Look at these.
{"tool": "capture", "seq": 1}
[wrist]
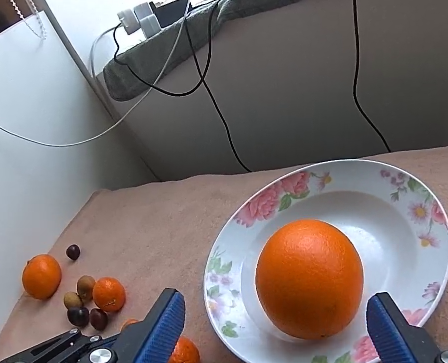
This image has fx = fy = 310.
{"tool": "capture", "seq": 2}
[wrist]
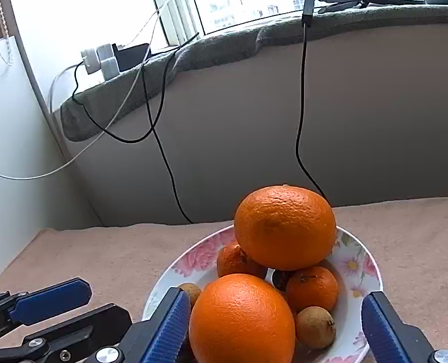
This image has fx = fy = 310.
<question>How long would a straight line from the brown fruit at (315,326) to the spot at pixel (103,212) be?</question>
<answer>0.593 meters</answer>
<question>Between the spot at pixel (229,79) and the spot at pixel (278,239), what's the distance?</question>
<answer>They're about 0.287 meters apart.</answer>
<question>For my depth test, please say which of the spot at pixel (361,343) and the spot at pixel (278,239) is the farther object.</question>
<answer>The spot at pixel (278,239) is deeper.</answer>
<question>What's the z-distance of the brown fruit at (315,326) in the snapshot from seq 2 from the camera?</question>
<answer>I'd say 0.164 meters.</answer>
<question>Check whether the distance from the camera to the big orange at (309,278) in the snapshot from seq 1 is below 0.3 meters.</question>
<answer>Yes</answer>
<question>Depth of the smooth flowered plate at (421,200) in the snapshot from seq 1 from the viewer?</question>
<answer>0.182 meters from the camera.</answer>
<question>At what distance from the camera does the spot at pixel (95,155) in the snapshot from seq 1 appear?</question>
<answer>The depth is 0.599 meters.</answer>
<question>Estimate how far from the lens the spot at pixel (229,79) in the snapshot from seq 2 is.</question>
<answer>Somewhere near 0.410 meters.</answer>
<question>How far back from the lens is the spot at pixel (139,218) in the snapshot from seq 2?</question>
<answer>Roughly 0.615 meters from the viewpoint.</answer>
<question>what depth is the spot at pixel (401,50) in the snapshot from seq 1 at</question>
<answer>Somewhere near 0.312 meters.</answer>
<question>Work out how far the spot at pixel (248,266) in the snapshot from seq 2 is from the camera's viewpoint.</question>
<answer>Around 0.229 meters.</answer>
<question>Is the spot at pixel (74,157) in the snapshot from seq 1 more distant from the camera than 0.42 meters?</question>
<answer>Yes</answer>
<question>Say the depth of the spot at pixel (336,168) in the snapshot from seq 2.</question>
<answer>About 0.420 meters from the camera.</answer>
